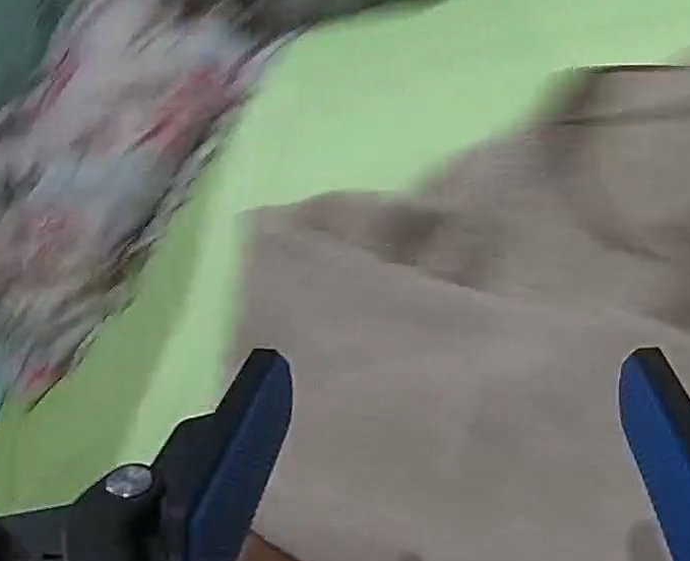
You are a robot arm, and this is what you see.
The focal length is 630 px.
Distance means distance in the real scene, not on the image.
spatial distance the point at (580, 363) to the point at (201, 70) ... 0.465 m.
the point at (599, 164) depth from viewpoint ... 0.251 m.
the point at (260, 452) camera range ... 0.105 m.
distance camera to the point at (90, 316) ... 0.568 m.
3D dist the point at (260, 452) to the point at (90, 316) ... 0.517 m.
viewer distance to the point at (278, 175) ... 0.444 m.
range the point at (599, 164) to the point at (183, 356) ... 0.304 m.
